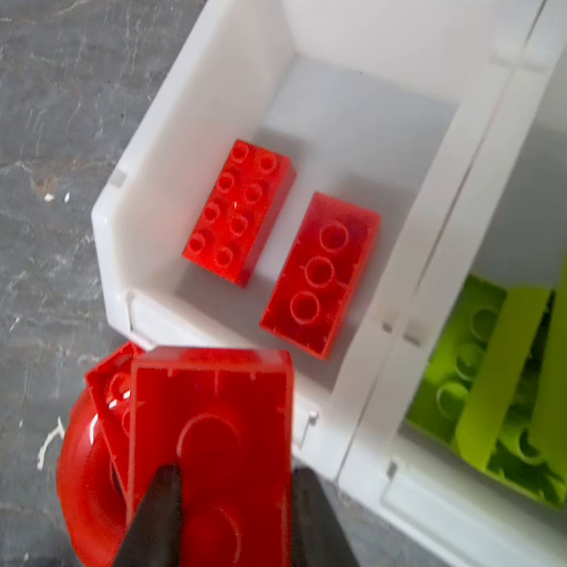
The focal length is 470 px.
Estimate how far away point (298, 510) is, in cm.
8.1
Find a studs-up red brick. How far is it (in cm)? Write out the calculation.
Location: (238, 216)
Endpoints: (212, 272), (267, 150)
Size in the image = sqrt((267 - 212)**2 + (272 - 150)**2) = 134 px
Real size ~ 6.2 cm
Depth = focal length * real size / size in the image = 470 * 6.2 / 134 = 21.7 cm
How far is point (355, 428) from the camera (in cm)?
15.0
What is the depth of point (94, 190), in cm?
28.9
